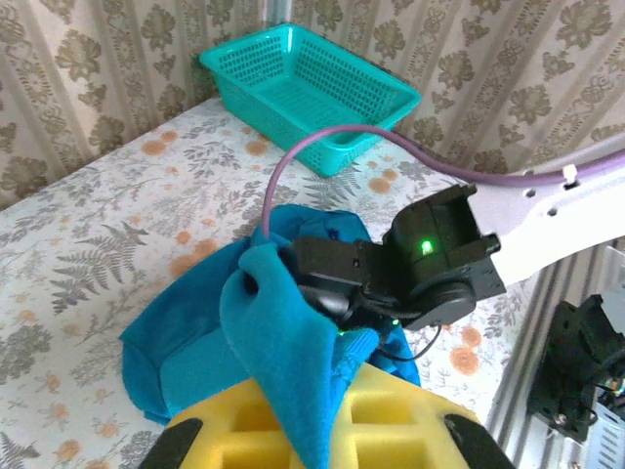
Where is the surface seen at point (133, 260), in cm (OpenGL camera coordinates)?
(-25.5, -3.5, -52.8)

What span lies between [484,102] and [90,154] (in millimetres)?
695

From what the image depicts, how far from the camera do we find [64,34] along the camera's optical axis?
509mm

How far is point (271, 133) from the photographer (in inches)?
27.37

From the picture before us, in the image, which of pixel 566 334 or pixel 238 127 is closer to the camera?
pixel 566 334

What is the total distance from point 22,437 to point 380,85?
2.463 ft

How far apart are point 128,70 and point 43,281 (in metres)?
0.354

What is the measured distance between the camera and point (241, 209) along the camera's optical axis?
0.614 m

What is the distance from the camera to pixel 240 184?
0.648 m

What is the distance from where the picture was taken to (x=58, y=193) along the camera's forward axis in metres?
0.579

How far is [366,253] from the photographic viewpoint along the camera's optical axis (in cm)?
30.2

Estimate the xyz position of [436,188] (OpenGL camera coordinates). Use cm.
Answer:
(22.6, 8.8, -71.5)

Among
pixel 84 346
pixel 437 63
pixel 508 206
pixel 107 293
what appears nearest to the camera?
pixel 508 206

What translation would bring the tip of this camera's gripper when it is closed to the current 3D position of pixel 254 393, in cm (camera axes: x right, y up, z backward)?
(-1.4, 0.4, 2.1)

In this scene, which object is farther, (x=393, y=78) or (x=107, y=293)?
(x=393, y=78)

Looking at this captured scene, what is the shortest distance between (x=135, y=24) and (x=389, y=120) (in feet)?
1.406

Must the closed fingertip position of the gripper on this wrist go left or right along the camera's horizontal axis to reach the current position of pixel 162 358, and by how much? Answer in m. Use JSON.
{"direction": "left", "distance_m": 0.176}

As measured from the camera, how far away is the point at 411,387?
0.237 feet

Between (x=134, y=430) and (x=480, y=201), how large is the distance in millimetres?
411

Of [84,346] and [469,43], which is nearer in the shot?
[84,346]

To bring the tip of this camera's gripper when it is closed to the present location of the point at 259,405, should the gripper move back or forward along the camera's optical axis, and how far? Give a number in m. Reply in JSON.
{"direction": "back", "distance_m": 0.022}

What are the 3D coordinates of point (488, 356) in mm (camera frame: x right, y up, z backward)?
(237, -166, -518)

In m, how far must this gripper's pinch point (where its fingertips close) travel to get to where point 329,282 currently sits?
0.181

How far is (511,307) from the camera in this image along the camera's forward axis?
57.2 centimetres

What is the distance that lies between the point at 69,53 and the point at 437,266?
575mm

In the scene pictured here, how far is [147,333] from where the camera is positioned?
1.465ft

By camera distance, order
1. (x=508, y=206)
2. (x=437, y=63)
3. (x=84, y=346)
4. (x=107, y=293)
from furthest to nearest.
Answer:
(x=437, y=63)
(x=107, y=293)
(x=84, y=346)
(x=508, y=206)
